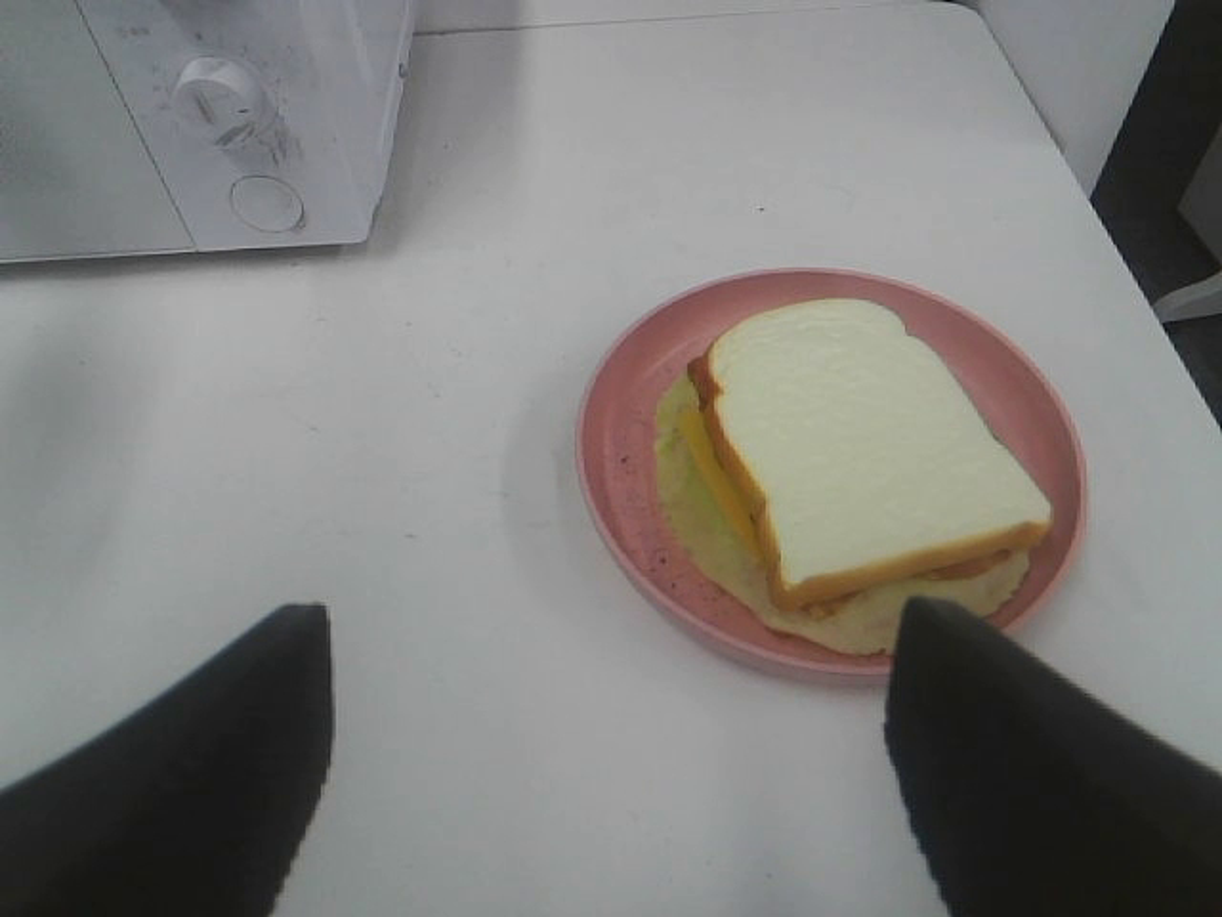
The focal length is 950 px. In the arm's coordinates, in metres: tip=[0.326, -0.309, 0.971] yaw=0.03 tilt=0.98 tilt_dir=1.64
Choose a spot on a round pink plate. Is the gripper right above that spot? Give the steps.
Round pink plate: pixel (621, 449)
Going straight down, the gripper lands: below the picture
Gap right in the picture ~ -0.001 m
Gap up in the picture ~ 0.196 m
Picture right, in the arm's axes = (cos(yaw), sin(yaw)) = (cos(0.03), sin(0.03)) = (1.000, 0.030)
Picture up, in the arm's axes = (-sin(yaw), cos(yaw)) = (-0.030, 1.000)
Move = gap right * picture right + gap up * picture up = -0.001 * (1.000, 0.030) + 0.196 * (-0.030, 1.000) = (-0.007, 0.196) m
New position = tip + move = (0.326, -0.309) + (-0.007, 0.196) = (0.319, -0.113) m
Length of the move = sqrt((-0.007)**2 + 0.196**2) = 0.196 m
Lined up (within 0.02 m)? 0.196 >= 0.02, so no
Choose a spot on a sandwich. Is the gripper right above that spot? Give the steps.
Sandwich: pixel (860, 449)
Going straight down, the gripper lands: below the picture
Gap right in the picture ~ 0.093 m
Gap up in the picture ~ 0.162 m
Picture right, in the arm's axes = (cos(yaw), sin(yaw)) = (cos(0.03), sin(0.03)) = (1.000, 0.030)
Picture up, in the arm's axes = (-sin(yaw), cos(yaw)) = (-0.030, 1.000)
Move = gap right * picture right + gap up * picture up = 0.093 * (1.000, 0.030) + 0.162 * (-0.030, 1.000) = (0.088, 0.165) m
New position = tip + move = (0.326, -0.309) + (0.088, 0.165) = (0.414, -0.144) m
Length of the move = sqrt(0.088**2 + 0.165**2) = 0.187 m
Lined up (within 0.02 m)? 0.187 >= 0.02, so no
